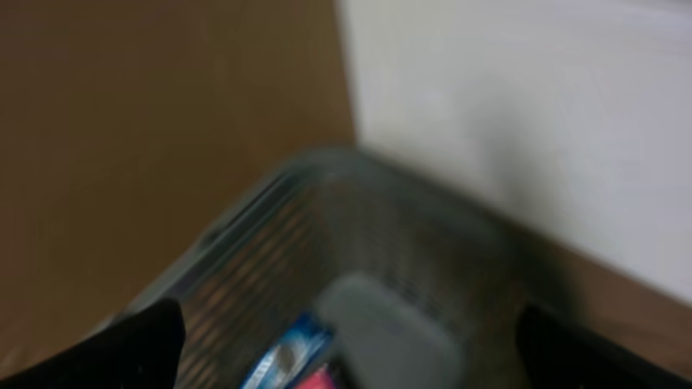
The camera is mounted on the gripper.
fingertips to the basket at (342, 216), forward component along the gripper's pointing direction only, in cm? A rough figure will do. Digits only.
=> 33
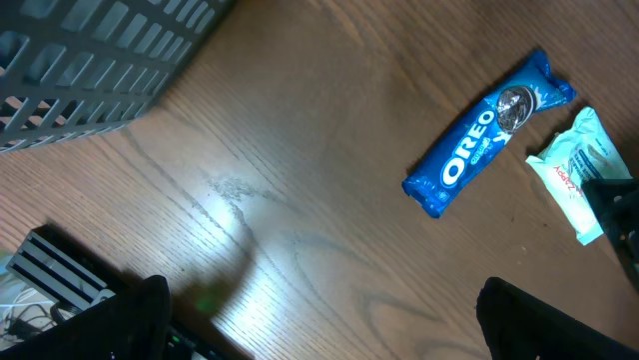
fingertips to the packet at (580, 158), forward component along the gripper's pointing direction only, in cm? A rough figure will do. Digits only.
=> 26
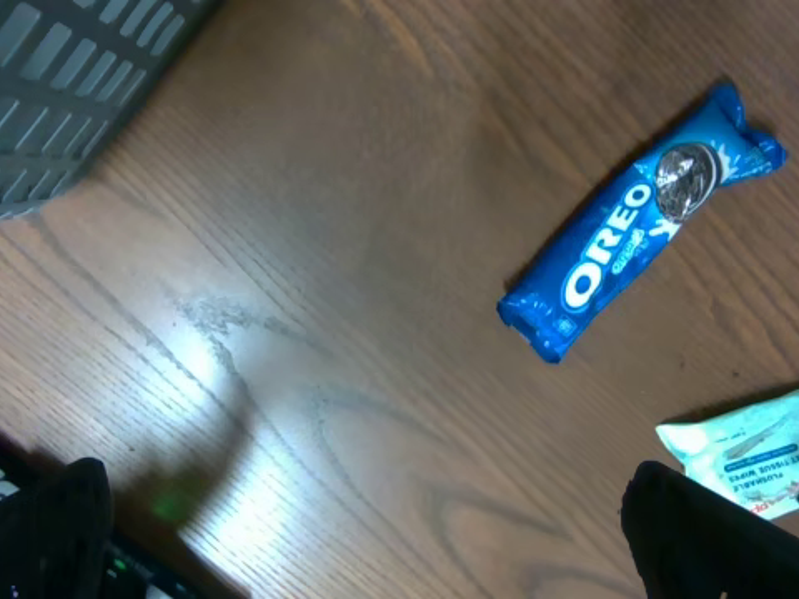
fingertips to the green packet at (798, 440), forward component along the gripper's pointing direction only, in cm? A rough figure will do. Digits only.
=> 23
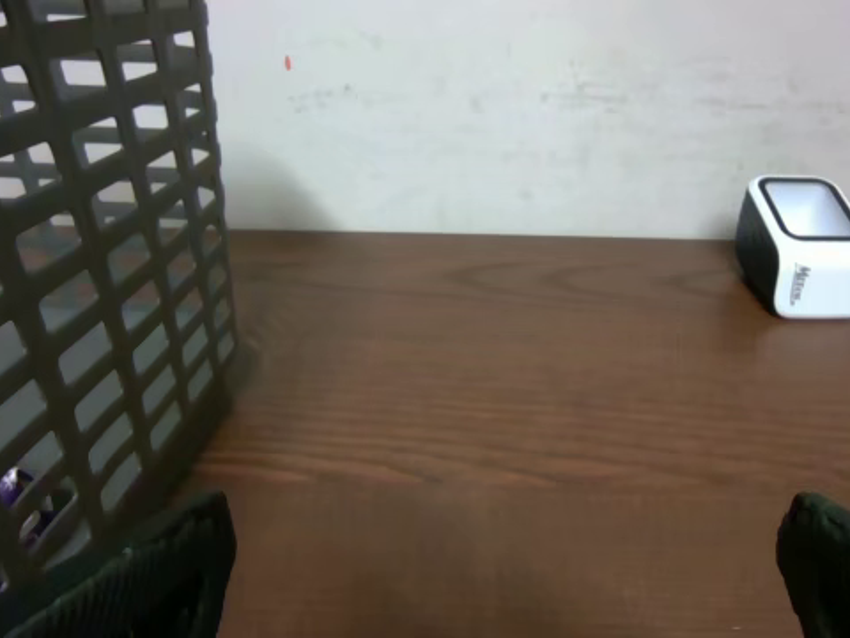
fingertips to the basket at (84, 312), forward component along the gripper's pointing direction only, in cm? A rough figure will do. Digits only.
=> 12
